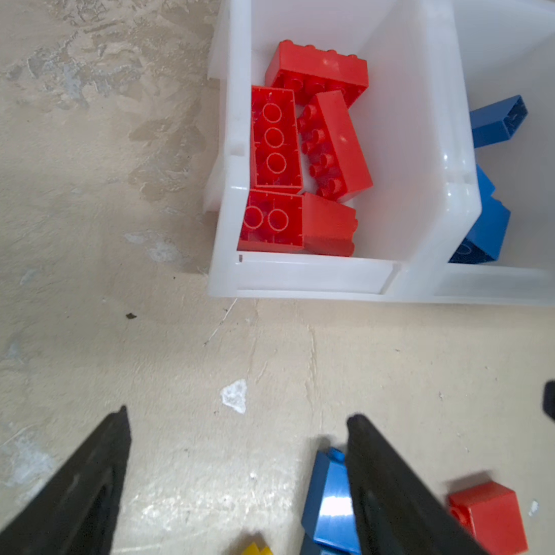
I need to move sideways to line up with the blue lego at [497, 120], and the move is 7.4 in right.
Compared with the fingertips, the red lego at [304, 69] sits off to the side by 1.8 in right.
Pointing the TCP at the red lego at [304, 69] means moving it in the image up.
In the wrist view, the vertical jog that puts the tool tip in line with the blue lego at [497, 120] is 2.0 in up.
